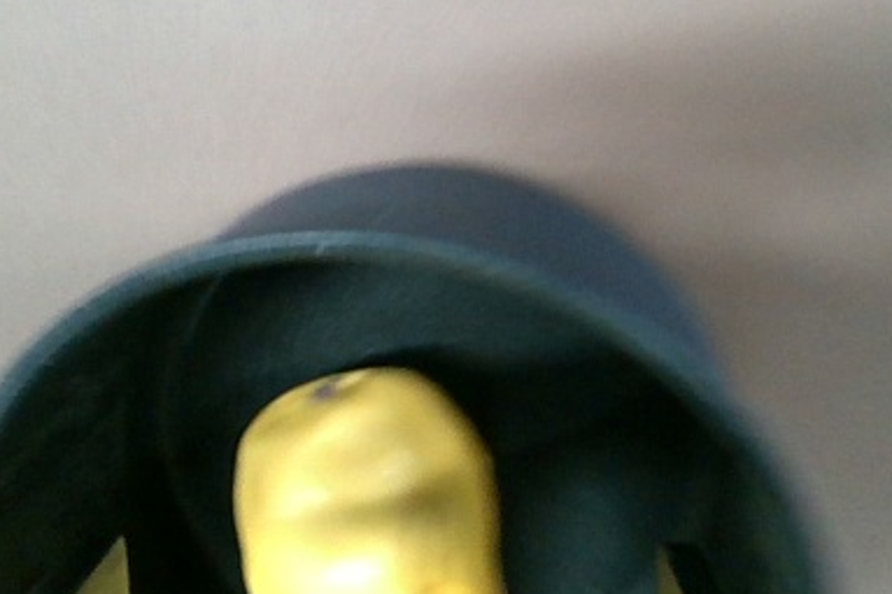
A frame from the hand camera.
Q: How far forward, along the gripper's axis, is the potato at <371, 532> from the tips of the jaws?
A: 2.6 centimetres
